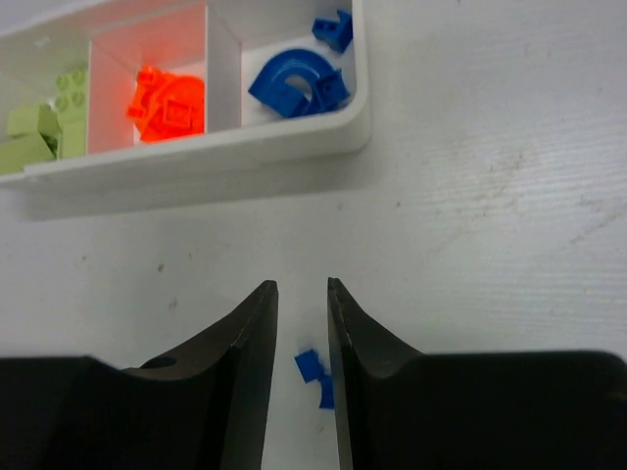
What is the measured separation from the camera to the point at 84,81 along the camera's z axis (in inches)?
10.50

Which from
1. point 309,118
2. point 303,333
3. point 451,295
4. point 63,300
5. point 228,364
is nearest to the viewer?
point 228,364

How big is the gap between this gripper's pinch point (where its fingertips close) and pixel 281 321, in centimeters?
8.6

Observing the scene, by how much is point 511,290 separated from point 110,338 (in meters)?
0.257

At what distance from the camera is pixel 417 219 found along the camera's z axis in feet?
0.683

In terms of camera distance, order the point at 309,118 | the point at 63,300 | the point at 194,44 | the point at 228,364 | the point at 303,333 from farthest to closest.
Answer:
the point at 63,300, the point at 194,44, the point at 303,333, the point at 309,118, the point at 228,364

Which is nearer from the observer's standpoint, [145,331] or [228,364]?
[228,364]

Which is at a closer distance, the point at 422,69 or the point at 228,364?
the point at 228,364

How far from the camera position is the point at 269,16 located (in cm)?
22.1

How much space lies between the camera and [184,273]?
0.253 m

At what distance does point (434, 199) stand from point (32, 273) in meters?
0.303

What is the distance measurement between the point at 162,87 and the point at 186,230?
0.093m

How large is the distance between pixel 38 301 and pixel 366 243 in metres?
0.258

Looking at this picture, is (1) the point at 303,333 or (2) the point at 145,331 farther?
(2) the point at 145,331

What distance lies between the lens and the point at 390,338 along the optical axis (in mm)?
88

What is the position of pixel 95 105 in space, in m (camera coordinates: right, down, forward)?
(-0.137, -0.083, 0.239)

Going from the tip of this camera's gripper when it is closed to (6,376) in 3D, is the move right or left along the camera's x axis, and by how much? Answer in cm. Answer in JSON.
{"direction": "left", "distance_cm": 2.1}

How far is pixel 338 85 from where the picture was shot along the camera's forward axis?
8.25 inches

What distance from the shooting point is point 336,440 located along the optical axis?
0.212 metres

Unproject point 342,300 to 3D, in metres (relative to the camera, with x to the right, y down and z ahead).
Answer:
(0.008, 0.019, 0.116)

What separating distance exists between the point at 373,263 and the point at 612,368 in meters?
0.181

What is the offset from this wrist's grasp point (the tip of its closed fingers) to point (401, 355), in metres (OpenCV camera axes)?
(0.022, 0.004, -0.073)

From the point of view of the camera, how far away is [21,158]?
0.249 m

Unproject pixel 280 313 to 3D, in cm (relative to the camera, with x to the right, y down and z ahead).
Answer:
(-2.1, 4.5, 22.9)

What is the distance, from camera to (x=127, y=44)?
24.5cm

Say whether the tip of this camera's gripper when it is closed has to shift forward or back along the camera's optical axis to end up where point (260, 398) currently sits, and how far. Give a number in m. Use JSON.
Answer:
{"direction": "back", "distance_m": 0.042}

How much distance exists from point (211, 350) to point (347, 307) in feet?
0.137
